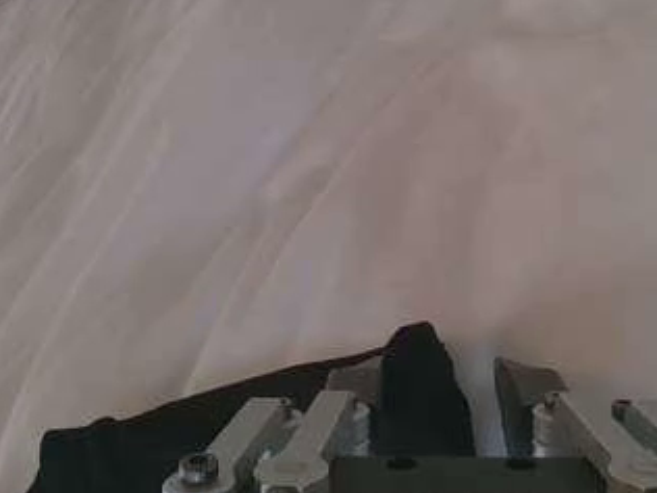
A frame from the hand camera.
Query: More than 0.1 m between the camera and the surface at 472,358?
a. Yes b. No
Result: a
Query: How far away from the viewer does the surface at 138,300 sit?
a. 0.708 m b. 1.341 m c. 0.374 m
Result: c
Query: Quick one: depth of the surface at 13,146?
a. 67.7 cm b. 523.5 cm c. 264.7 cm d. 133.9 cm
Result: a
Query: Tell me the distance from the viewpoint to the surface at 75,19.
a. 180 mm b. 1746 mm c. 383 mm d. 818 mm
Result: d
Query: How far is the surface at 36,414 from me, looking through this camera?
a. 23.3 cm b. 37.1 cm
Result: b
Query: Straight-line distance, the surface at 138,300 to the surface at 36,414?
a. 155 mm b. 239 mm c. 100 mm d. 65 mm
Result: d
